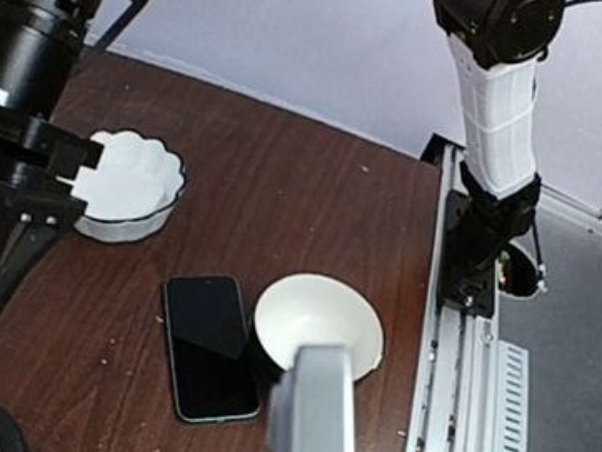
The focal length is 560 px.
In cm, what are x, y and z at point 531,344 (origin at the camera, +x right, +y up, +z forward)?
(26.1, -13.2, 59.1)

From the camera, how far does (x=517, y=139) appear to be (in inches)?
18.45

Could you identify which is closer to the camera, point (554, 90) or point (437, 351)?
point (437, 351)

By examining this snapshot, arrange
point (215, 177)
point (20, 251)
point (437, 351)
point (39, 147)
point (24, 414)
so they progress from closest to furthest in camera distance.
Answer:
point (39, 147) < point (20, 251) < point (24, 414) < point (437, 351) < point (215, 177)

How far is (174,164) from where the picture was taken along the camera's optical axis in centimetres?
58.4

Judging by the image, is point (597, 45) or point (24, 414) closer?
point (24, 414)

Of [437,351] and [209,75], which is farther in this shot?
[209,75]

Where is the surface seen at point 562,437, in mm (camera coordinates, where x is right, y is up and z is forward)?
(274, -217, 513)

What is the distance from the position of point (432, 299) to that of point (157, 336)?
0.298m

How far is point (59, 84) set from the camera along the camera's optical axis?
0.237m

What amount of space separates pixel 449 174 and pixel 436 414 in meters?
0.383

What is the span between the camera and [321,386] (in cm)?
6.9

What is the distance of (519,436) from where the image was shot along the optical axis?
50.2 centimetres

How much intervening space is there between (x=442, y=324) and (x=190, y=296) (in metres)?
0.266

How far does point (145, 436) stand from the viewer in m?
0.420

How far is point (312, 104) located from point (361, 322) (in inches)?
17.50

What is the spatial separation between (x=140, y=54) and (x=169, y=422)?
0.625 m

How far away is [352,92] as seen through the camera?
810 millimetres

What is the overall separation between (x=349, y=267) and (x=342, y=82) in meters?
0.325

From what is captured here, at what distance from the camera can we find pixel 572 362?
1.930ft

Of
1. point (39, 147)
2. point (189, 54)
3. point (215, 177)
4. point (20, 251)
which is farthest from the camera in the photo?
point (189, 54)

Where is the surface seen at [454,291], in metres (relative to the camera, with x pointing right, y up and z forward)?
(0.170, -0.071, 0.605)

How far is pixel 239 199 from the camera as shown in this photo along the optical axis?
2.080ft
